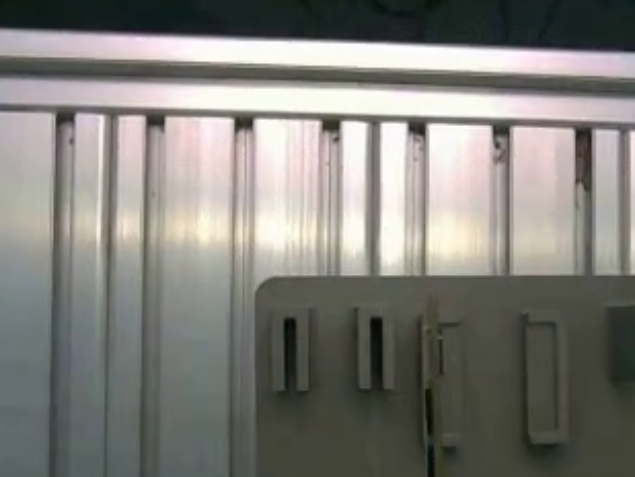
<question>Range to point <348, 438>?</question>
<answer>~356 mm.</answer>
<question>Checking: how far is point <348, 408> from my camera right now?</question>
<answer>~358 mm.</answer>
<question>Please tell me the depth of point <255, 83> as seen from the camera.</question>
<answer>~387 mm.</answer>
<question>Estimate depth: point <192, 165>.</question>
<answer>~382 mm.</answer>
